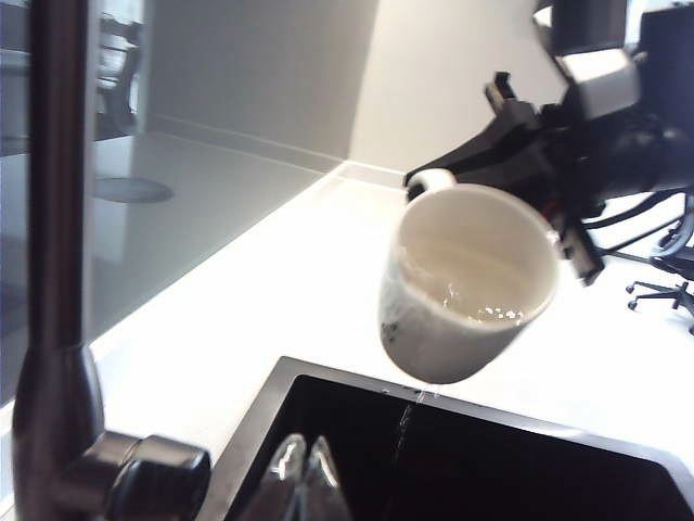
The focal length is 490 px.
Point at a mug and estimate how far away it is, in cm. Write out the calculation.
Location: (466, 284)
Edge pixels: (446, 383), (493, 187)
Size in the image = √((493 - 446)² + (383 - 187)²) = 202 px
Actual size ≈ 11.7 cm
Depth = focal length × actual size / size in the image = 490 × 11.7 / 202 = 28.4 cm
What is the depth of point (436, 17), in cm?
119.2
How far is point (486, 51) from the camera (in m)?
1.199
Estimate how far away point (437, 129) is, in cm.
128.0
